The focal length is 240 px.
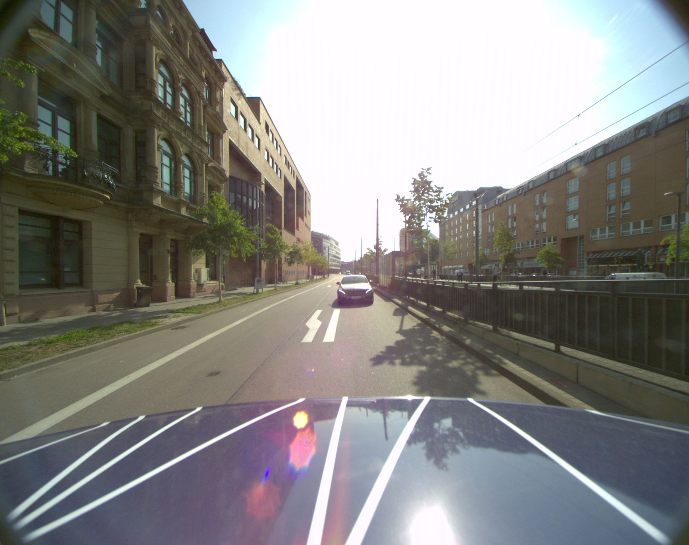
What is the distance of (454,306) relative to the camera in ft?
21.1

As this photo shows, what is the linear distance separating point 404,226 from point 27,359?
36.5 ft

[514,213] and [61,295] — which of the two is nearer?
[61,295]

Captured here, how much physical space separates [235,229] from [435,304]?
10.0 metres

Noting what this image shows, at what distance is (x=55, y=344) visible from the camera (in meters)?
5.86

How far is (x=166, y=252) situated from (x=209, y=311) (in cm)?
473

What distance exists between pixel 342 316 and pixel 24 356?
793 centimetres

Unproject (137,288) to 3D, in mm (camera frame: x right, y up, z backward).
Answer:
(-9382, -712, -11099)

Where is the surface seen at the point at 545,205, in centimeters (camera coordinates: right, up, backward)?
(3549, 1176, -4282)

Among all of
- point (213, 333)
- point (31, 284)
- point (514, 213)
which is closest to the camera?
point (213, 333)

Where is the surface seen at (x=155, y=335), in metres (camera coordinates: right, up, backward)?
(-5.68, -1.89, -7.30)

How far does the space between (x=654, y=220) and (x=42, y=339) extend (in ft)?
159

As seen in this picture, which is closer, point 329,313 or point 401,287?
point 329,313

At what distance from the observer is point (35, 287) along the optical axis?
802 centimetres

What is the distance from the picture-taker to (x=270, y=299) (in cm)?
1642

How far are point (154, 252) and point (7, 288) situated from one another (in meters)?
5.80

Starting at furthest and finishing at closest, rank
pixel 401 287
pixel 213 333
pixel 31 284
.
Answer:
pixel 401 287 → pixel 31 284 → pixel 213 333

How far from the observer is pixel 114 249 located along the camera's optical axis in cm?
1031

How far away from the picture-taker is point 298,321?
8689 mm

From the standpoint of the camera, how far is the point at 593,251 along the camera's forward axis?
1348 inches

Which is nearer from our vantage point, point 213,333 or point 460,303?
point 460,303

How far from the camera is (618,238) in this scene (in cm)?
3100

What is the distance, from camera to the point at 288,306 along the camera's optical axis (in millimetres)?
12877
